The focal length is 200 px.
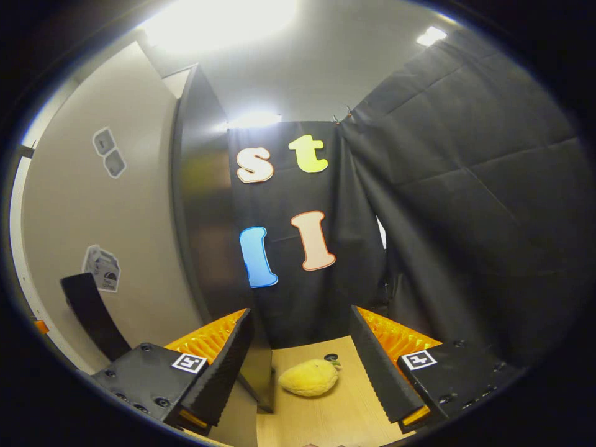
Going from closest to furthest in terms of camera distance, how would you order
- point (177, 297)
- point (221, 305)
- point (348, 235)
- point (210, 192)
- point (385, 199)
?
point (177, 297) < point (221, 305) < point (210, 192) < point (385, 199) < point (348, 235)

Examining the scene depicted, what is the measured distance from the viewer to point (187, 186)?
0.27m

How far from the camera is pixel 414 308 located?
68.2 centimetres

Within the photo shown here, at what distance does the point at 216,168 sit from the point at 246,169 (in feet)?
1.61

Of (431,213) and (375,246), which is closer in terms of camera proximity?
(431,213)

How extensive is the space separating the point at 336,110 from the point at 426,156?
3.118 feet

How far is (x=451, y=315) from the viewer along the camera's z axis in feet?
1.50

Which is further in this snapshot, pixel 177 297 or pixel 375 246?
pixel 375 246

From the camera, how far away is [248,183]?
900mm

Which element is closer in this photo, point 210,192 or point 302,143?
point 210,192

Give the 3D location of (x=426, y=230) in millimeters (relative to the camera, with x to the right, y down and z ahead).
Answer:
(465, 24, 606)

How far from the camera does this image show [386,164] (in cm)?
76.3

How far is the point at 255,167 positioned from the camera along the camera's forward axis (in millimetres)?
915

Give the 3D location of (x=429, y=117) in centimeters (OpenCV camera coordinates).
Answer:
(44.2, -41.3, 46.6)

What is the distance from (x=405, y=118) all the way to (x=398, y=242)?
0.58 m

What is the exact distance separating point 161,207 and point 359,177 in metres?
0.96

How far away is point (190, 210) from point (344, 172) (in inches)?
36.25

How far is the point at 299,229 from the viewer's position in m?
0.93

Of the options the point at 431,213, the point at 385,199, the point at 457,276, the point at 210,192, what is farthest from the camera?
the point at 385,199

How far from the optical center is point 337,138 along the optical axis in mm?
1095

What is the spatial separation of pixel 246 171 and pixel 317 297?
76.1cm

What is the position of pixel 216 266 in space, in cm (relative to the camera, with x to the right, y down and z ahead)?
(-15.3, 8.9, 34.0)

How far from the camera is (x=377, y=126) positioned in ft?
2.50
